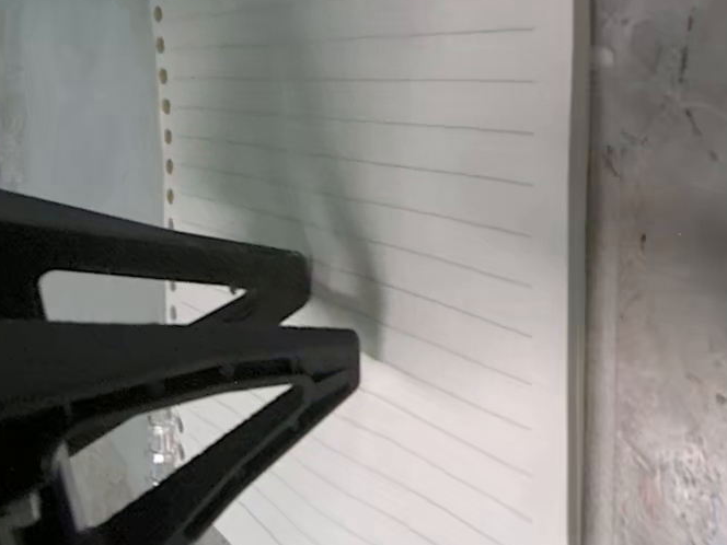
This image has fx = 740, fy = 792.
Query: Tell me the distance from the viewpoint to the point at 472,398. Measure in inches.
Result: 6.4 inches.
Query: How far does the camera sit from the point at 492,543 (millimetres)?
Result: 165 millimetres.
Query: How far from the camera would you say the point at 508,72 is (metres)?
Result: 0.138 metres.
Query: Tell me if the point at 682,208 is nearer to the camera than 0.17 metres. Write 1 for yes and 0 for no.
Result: 1
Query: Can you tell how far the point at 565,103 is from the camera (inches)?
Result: 5.1 inches.
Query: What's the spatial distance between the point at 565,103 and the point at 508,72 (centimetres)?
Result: 1.5 centimetres.
